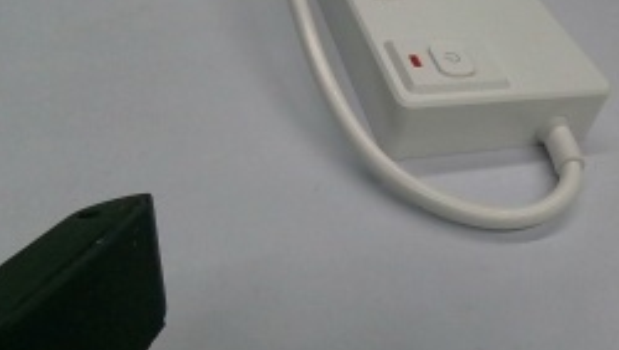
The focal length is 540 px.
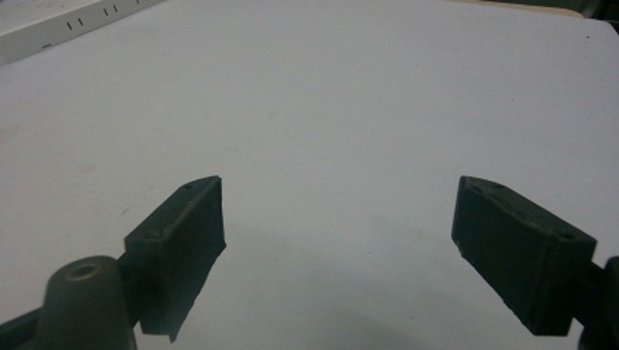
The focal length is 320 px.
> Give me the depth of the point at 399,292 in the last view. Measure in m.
0.135 m
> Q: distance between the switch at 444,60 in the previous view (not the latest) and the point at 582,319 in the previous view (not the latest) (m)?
0.096 m
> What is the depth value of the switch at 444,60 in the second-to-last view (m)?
0.184 m
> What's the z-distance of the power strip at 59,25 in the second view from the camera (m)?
0.329 m
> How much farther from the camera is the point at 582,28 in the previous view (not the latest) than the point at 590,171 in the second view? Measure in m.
0.081 m
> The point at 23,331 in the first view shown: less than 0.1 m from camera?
Yep
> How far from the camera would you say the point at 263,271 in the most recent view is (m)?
0.144 m
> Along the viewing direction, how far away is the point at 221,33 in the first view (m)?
0.230 m
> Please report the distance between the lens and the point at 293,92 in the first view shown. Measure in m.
0.208 m
